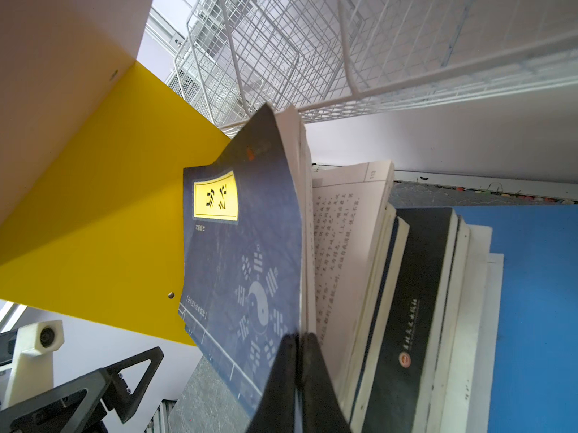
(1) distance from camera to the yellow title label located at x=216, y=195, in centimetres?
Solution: Somewhere near 17.4 centimetres.
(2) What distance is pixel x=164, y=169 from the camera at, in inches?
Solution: Roughly 9.3 inches.
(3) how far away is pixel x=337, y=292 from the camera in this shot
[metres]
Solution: About 0.116 metres from the camera.
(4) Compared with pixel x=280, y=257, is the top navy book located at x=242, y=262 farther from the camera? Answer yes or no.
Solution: Yes.
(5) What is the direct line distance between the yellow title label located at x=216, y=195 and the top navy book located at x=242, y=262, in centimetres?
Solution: Close to 5.9 centimetres.
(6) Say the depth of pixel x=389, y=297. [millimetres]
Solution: Close to 141 millimetres.
